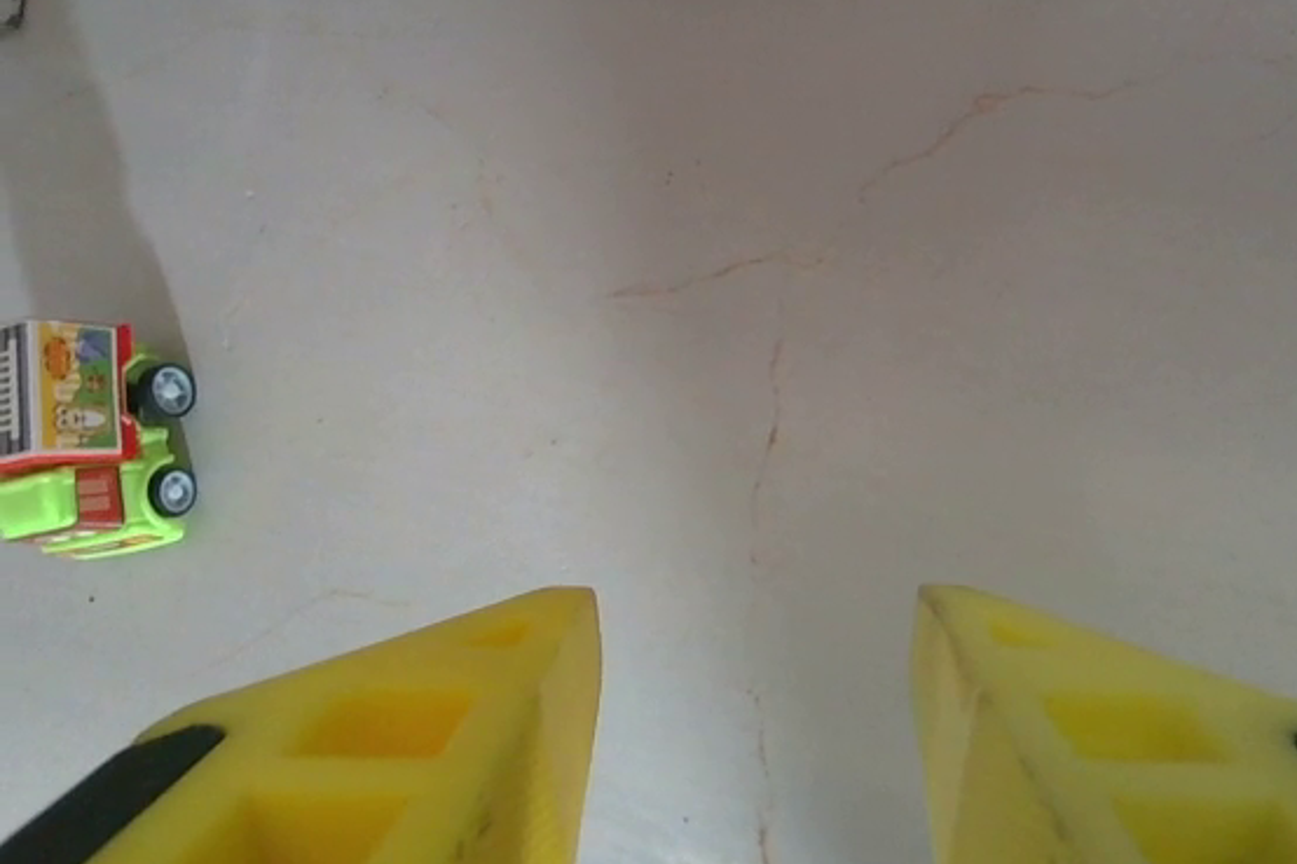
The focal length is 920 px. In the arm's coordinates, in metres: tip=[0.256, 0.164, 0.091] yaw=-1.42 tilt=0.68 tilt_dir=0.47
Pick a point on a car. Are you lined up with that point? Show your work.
Car: pixel (97, 478)
Where the gripper would land, going straight down: (863, 559)
Error right in the image ≈ -0.157 m
Error up in the image ≈ 0.014 m
Image right, in the arm's axes = (cos(yaw), sin(yaw)) = (cos(-1.42), sin(-1.42)) = (0.150, -0.989)
Image up, in the arm's axes = (-sin(yaw), cos(yaw)) = (0.989, 0.150)
Move = error right × image right + error up × image up = -0.157 × (0.150, -0.989) + 0.014 × (0.989, 0.150) = (-0.010, 0.157) m
Goal = tip + move = (0.256, 0.164) + (-0.010, 0.157) = (0.246, 0.321) m
Length of the move = √((-0.010)² + 0.157²) = 0.157 m
Lined up (within 0.02 m)? 0.157 ≥ 0.02, so no
